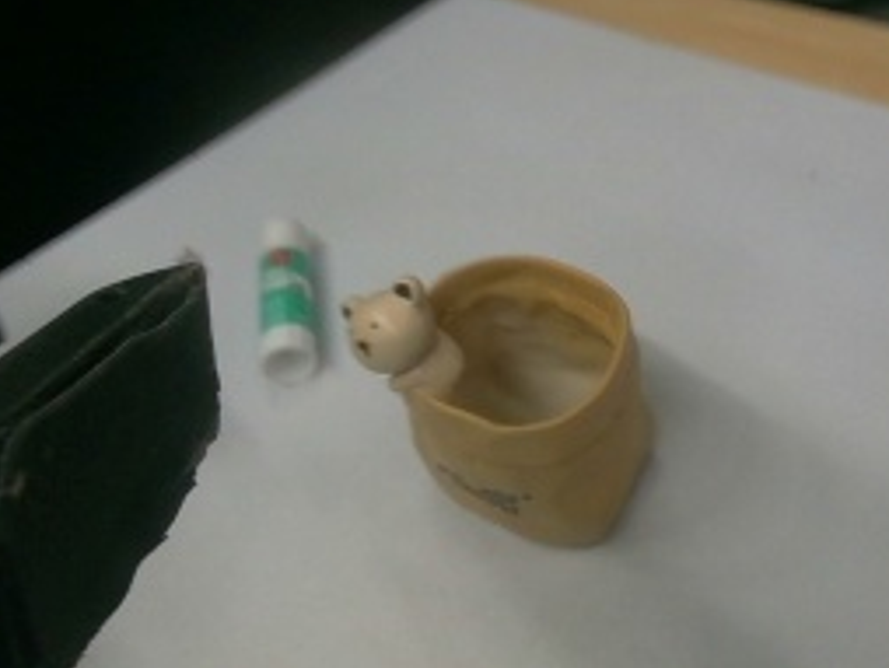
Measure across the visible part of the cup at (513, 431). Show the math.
Actual size ≈ 9.5 cm
Endpoints: (475, 265), (538, 541)
Apparent size = sqrt((538 - 475)^2 + (541 - 265)^2) = 283 px
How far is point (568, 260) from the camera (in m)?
0.363
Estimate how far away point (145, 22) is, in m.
1.057
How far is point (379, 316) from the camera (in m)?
0.221
